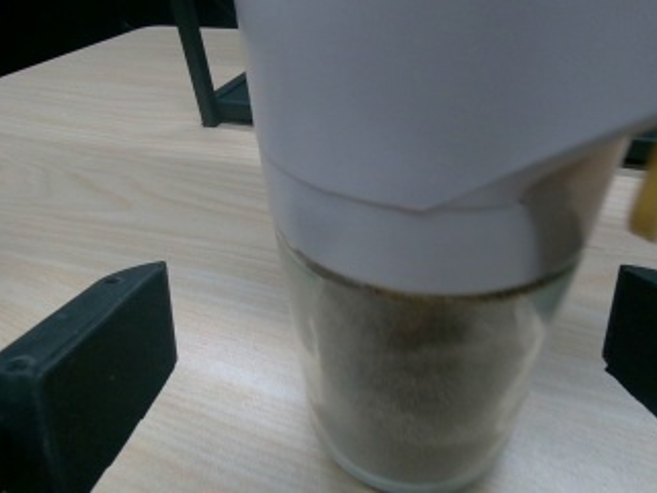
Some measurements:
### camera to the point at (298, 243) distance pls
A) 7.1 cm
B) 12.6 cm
A)

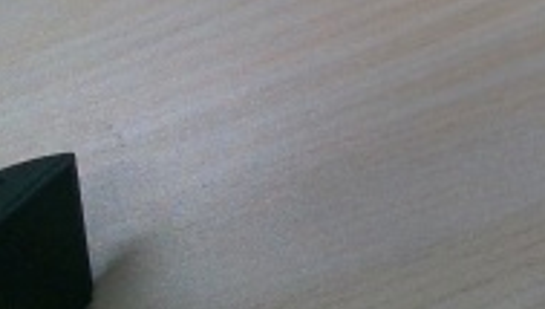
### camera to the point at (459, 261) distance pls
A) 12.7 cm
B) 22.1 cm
A)

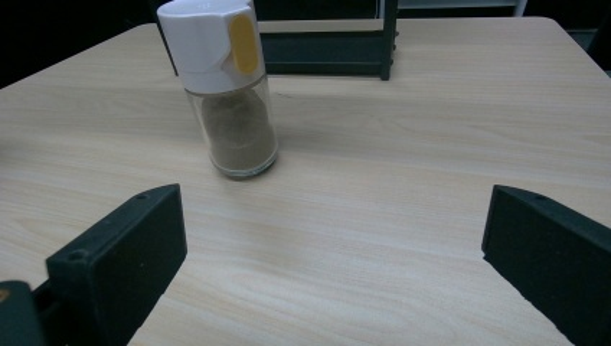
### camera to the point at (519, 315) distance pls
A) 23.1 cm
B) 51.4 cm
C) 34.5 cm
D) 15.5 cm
D)

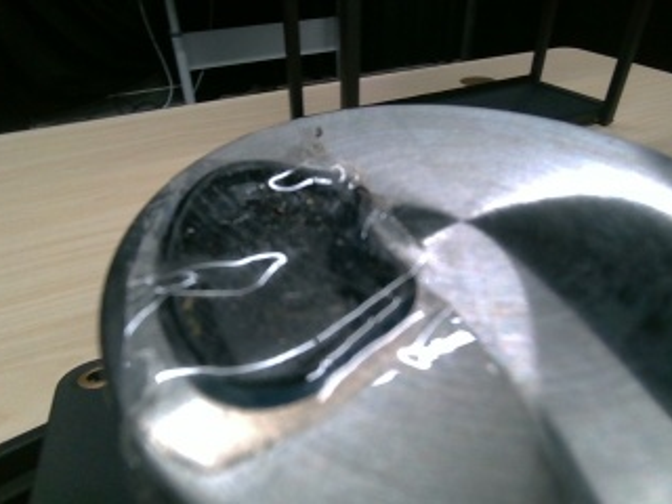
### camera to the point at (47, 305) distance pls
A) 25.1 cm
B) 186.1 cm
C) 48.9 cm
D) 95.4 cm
A)

